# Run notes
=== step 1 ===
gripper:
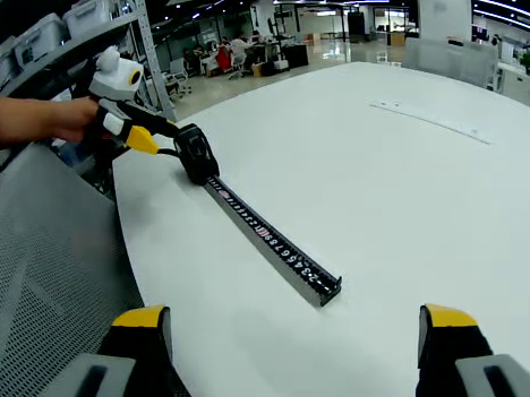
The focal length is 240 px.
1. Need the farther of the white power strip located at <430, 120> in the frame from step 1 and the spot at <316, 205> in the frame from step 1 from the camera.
The white power strip located at <430, 120> in the frame from step 1.
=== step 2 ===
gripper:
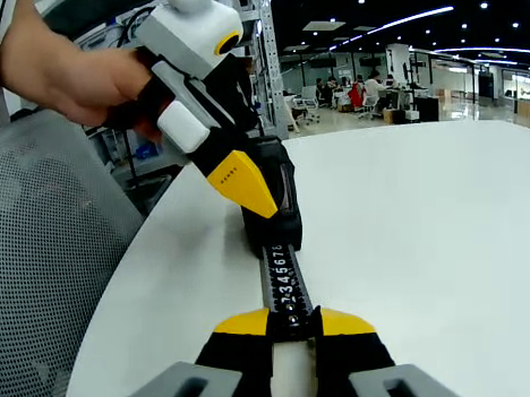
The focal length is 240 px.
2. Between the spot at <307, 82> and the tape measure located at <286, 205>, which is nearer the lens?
The tape measure located at <286, 205>.
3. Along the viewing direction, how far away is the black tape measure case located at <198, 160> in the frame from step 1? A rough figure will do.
14 inches.
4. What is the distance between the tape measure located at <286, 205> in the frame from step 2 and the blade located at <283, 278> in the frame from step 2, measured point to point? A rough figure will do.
2 inches.
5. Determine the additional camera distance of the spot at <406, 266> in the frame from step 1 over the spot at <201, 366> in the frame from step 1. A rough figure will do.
1 inch.
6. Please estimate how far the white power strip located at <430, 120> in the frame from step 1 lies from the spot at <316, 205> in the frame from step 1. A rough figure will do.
14 inches.
